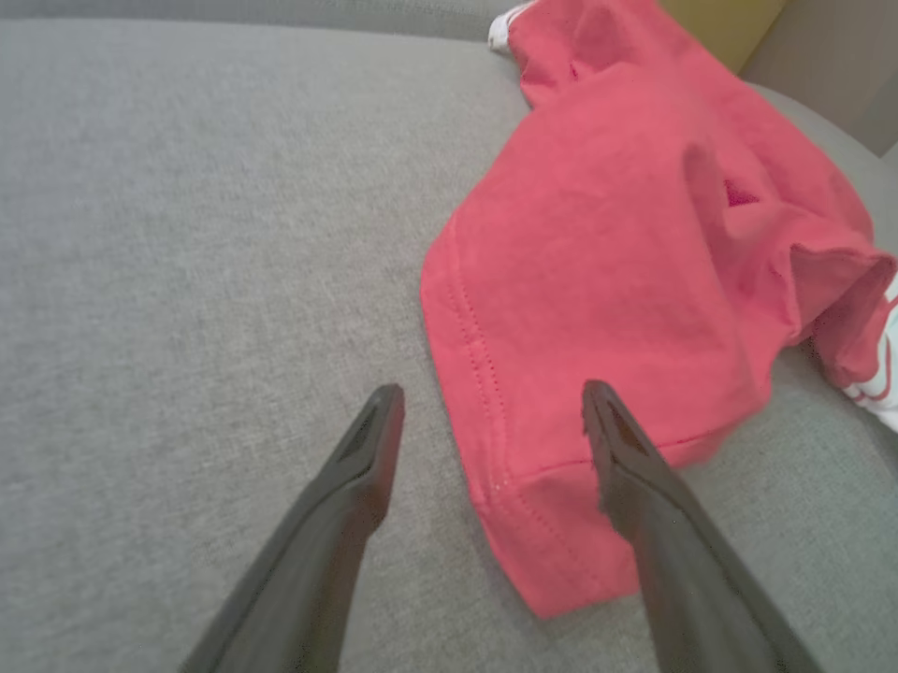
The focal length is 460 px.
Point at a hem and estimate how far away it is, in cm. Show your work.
Pixel: (477, 375)
Endpoints: (425, 260), (564, 612)
Size in the image = sqrt((564 - 425)^2 + (612 - 260)^2) = 378 px
Physical size ≈ 11.3 cm
Depth = focal length * physical size / size in the image = 460 * 11.3 / 378 = 13.8 cm
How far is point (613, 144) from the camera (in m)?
0.13
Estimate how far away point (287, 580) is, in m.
0.06
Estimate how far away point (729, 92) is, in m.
0.26
